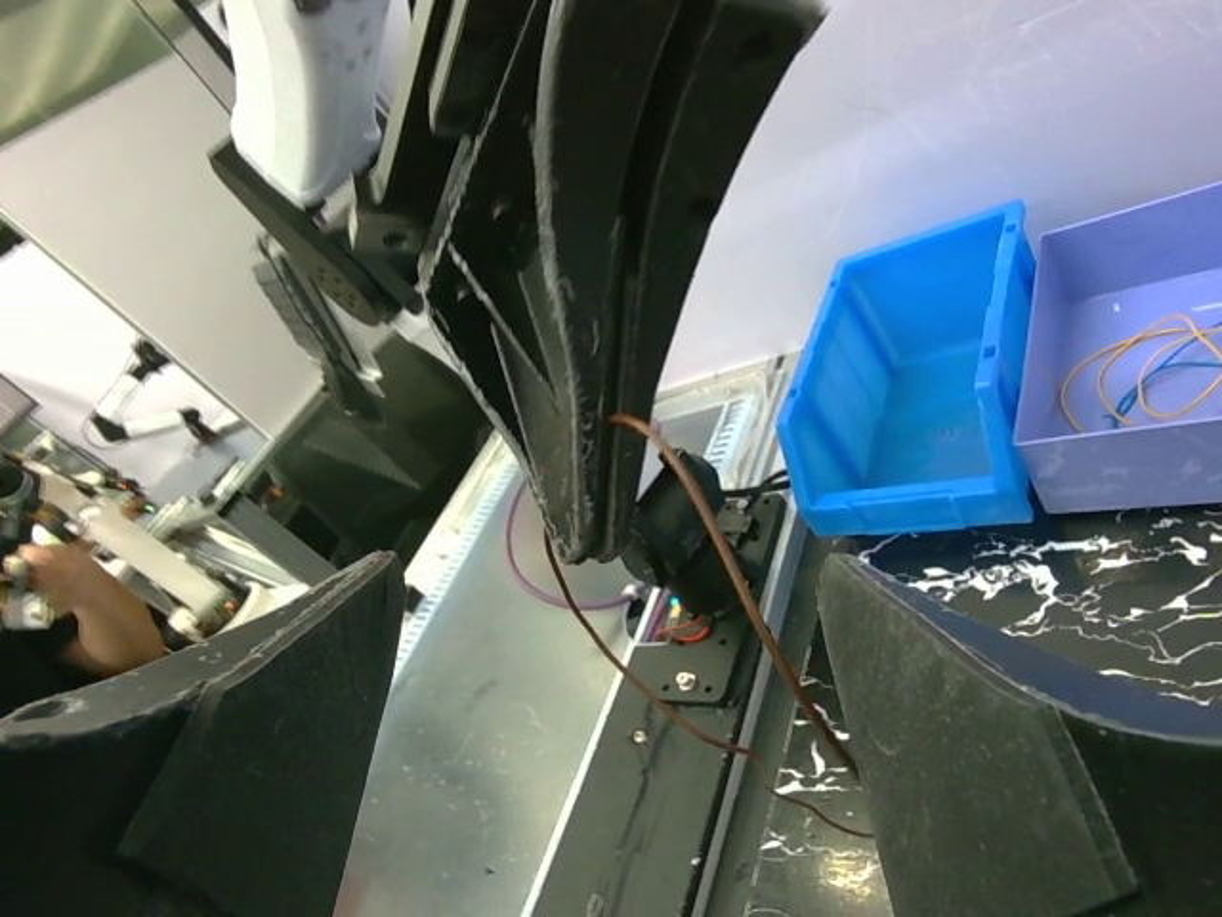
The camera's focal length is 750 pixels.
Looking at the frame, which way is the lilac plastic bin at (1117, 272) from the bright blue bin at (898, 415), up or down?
Up
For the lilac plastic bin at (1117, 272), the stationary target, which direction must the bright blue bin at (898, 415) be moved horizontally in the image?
Right
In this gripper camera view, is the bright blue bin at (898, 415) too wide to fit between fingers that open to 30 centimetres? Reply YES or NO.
NO
